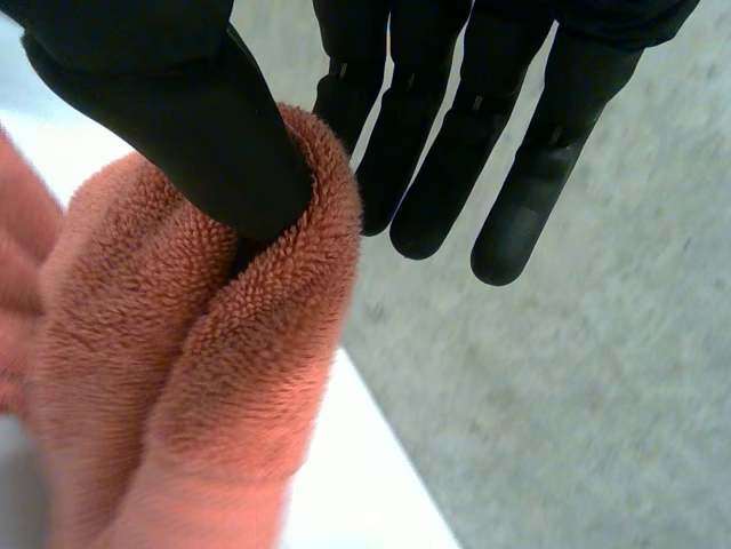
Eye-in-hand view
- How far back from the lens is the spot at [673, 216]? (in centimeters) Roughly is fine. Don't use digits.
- Fifty-three centimetres.
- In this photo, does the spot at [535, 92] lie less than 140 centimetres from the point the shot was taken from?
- Yep.
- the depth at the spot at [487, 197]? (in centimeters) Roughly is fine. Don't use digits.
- Sixty centimetres.
